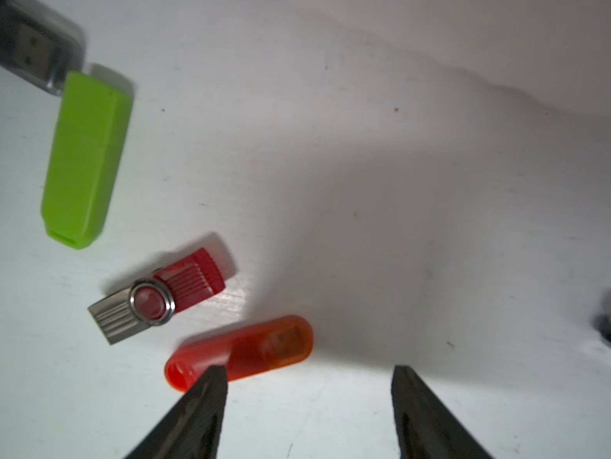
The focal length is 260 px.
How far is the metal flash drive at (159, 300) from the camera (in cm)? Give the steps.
Physical size ≈ 1.7 cm
Edges: (146, 277), (169, 318)
Size in the image = √((169 − 146)² + (318 − 277)²) = 47 px
Distance = focal length × physical size ÷ size in the image = 260 × 1.7 ÷ 47 = 9.4 cm
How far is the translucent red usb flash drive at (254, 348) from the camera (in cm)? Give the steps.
Physical size ≈ 6.5 cm
Edges: (164, 373), (312, 333)
Size in the image = √((312 − 164)² + (373 − 333)²) = 153 px
Distance = focal length × physical size ÷ size in the image = 260 × 6.5 ÷ 153 = 11.0 cm
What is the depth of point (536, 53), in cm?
8.1
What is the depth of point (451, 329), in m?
0.104
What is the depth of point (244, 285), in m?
0.105
